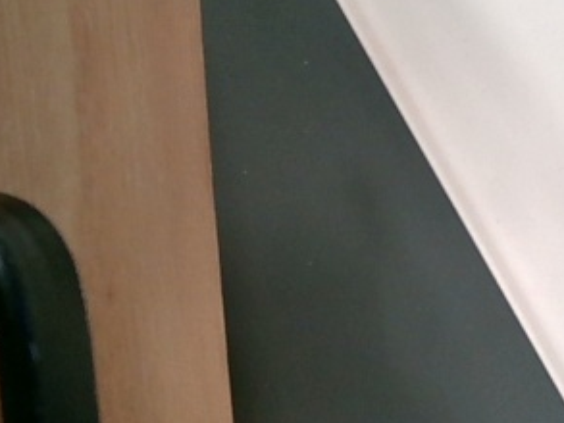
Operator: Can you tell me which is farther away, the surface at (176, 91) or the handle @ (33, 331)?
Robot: surface at (176, 91)
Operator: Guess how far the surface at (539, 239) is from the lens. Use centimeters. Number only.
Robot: 32.9
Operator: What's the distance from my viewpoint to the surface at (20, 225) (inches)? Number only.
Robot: 4.4
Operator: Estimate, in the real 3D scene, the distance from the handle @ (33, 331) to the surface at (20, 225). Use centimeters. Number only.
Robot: 1.6
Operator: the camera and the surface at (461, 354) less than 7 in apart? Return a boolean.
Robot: False
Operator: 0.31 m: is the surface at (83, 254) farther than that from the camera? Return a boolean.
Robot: False
